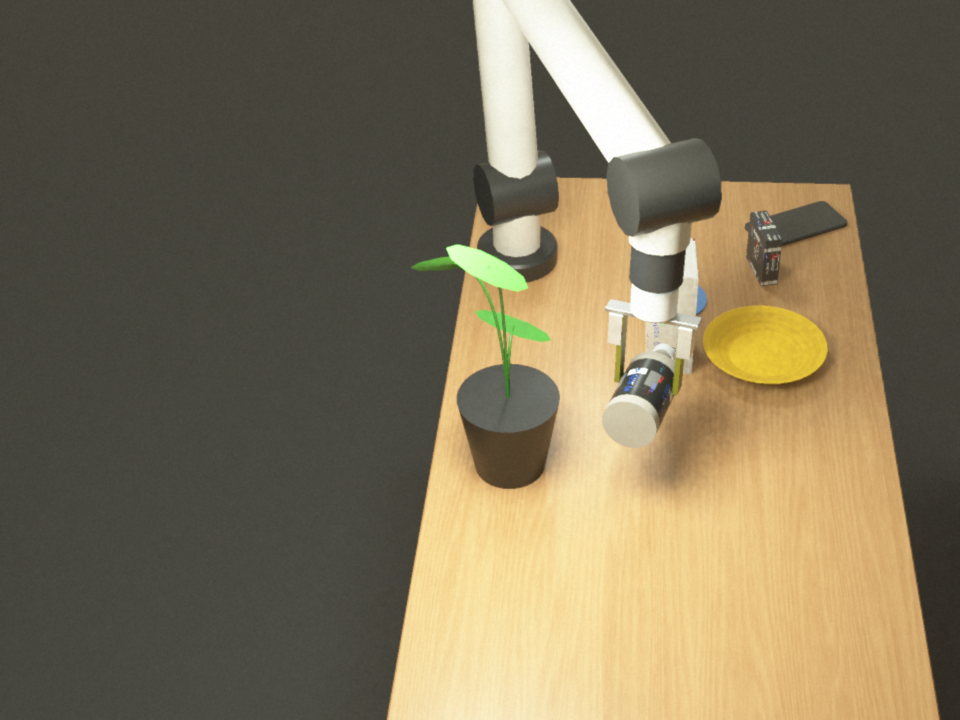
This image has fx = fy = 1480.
What is the depth value of the phone at column 806, row 222 (metres)? Just the number.
2.35
Work out how far the box at column 764, row 248 is from the camera's viewpoint. Give it in metres. Just the number.
2.20
closest to cam between the bottle at column 641, row 398 and the spot at pixel column 945, row 323?
bottle at column 641, row 398
How far do you reckon the phone at column 806, row 222 is from the plate at column 765, row 344 (metres)? Just the number.
0.32
checking depth order, the spot at pixel column 175, row 45 or the spot at pixel column 766, row 248 nearer the camera?
spot at pixel column 766, row 248
Is the plate at column 765, row 344 farther from the camera than the spot at pixel column 620, row 425, or is it the other way around?
plate at column 765, row 344
how far apart the bottle at column 641, row 398 and the box at column 764, row 248
Give it in metres. Just the number.
0.50
